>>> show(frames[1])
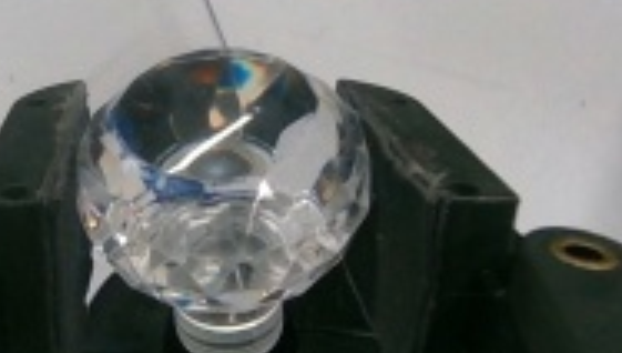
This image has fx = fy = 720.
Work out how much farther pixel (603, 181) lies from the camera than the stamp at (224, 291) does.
approximately 5.0 inches

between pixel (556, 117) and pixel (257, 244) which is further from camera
pixel (556, 117)

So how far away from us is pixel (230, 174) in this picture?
approximately 3.3 inches

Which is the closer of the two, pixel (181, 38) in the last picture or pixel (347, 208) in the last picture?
pixel (347, 208) in the last picture

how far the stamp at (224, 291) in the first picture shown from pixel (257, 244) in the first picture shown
approximately 0.3 inches

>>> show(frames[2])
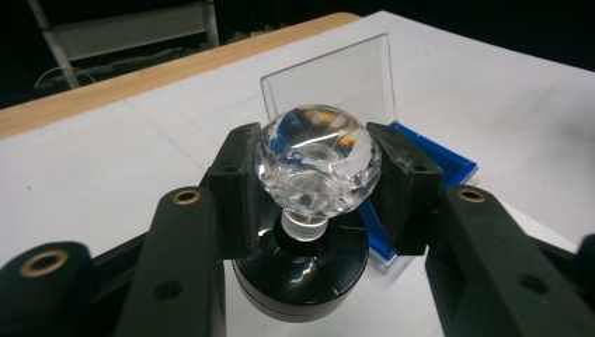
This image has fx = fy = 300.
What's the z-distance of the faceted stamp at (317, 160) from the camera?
approximately 3.5 inches

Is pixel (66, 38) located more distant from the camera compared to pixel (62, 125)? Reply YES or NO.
YES

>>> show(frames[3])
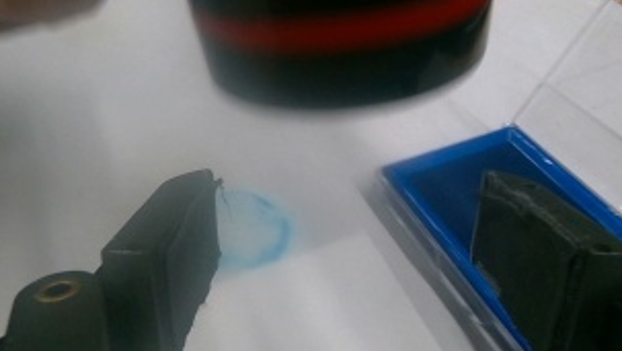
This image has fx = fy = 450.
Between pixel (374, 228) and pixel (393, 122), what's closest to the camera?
pixel (374, 228)

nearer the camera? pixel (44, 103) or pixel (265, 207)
pixel (265, 207)

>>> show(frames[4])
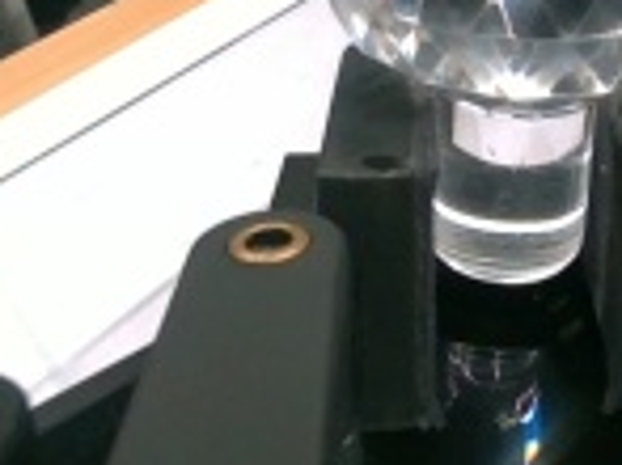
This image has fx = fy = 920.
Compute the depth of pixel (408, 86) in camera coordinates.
approximately 4.0 inches

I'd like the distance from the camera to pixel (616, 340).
approximately 3.9 inches

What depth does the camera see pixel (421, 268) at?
approximately 3.4 inches

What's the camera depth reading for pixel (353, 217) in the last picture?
approximately 3.4 inches

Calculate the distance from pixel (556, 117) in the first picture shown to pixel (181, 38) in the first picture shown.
approximately 4.8 inches

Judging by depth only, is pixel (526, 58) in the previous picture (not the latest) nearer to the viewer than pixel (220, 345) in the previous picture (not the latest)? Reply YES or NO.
NO

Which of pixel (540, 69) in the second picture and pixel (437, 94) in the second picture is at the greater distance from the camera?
pixel (540, 69) in the second picture

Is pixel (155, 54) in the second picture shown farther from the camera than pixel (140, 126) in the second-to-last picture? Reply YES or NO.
YES

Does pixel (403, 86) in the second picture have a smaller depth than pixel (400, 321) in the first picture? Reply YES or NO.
NO

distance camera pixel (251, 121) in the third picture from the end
approximately 12.4 inches

